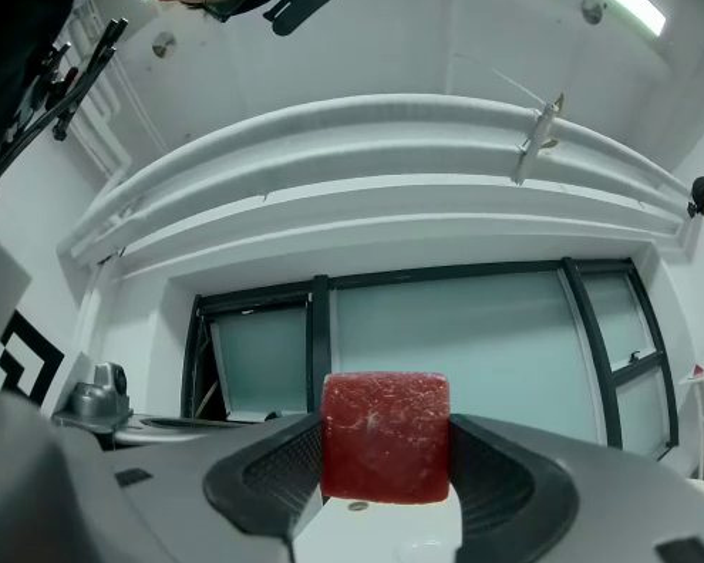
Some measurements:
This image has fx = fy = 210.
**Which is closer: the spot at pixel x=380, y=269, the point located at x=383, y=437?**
The point located at x=383, y=437 is the nearer one.

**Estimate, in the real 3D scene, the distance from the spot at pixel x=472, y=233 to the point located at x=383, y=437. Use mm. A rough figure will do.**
I'd say 1107 millimeters.

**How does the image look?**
Wide-angle distortion, with a cool greenish tint

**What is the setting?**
It is an indoor room with white walls, large pipes and frosted windows.

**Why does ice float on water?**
Ice is less dense than liquid water.

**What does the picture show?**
A gripper holds a red block in a white room with dark-framed frosted windows and pipes overhead.

